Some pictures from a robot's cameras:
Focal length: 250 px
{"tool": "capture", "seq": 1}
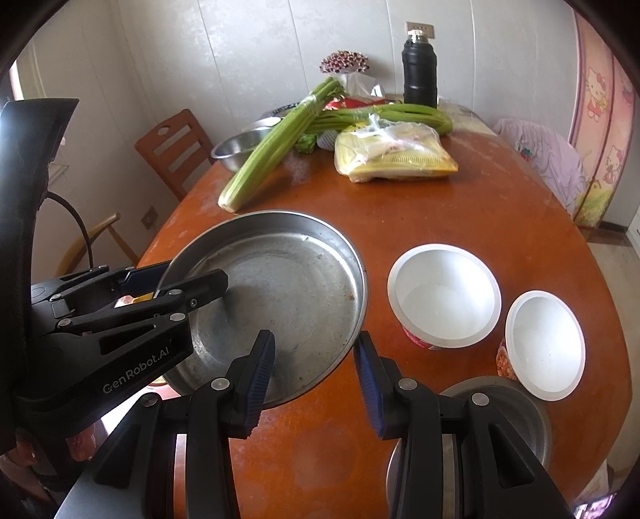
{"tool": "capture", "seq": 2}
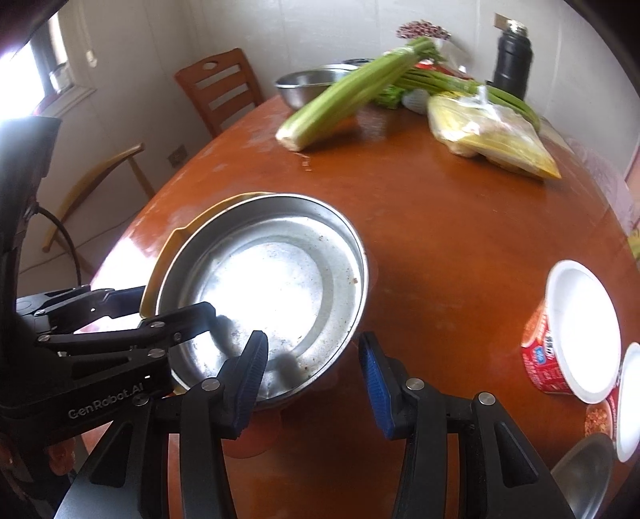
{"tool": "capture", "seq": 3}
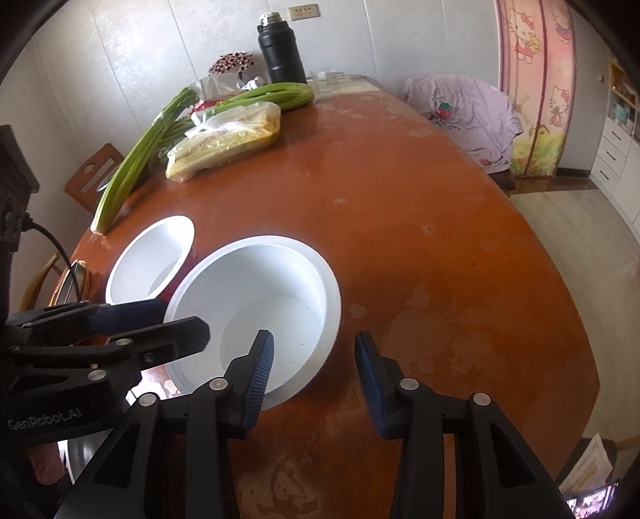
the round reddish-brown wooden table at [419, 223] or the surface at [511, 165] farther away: The surface at [511, 165]
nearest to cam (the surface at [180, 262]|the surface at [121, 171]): The surface at [180, 262]
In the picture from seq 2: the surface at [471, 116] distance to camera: 23.5 cm
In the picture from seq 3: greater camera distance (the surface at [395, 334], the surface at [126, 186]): The surface at [126, 186]
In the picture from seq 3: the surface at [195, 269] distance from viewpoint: 15.3 cm
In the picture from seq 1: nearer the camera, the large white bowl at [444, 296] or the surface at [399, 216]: The large white bowl at [444, 296]
